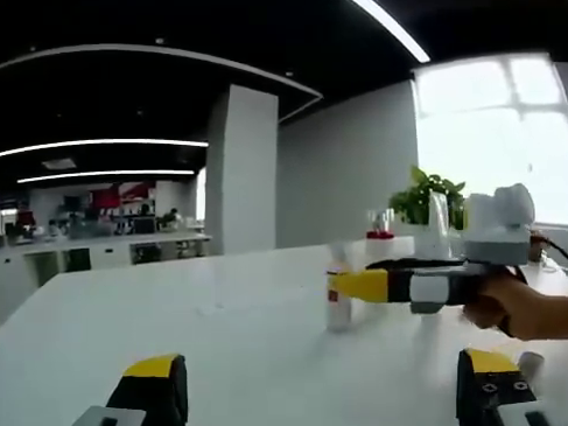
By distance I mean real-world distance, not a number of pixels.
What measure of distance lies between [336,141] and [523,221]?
125.30 inches

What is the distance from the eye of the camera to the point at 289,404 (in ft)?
0.528

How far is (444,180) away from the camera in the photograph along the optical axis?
0.901 m

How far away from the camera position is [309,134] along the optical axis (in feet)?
11.724

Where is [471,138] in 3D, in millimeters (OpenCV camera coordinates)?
(1727, -786, 1769)

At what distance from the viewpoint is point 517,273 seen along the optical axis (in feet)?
0.500

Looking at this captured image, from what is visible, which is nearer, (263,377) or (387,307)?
(263,377)

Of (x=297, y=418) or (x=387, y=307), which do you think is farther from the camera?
(x=387, y=307)

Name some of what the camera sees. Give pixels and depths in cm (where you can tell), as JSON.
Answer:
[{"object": "clear red-based bottle", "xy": [380, 224]}, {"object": "table", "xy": [246, 347], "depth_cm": 26.7}, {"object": "green plant", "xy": [423, 193], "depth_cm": 87.4}, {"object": "pump bottle", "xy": [337, 307], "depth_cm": 29.9}]

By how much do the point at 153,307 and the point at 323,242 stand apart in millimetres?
2997

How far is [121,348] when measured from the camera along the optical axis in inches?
9.17

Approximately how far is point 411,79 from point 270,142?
6.146ft

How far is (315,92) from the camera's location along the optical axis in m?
3.080

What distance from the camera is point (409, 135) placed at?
2279 millimetres

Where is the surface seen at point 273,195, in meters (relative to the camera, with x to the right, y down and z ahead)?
(-0.132, -0.218, 3.072)

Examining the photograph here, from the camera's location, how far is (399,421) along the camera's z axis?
0.121 metres

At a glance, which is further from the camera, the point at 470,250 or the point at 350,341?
the point at 350,341

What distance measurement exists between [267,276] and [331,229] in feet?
8.568
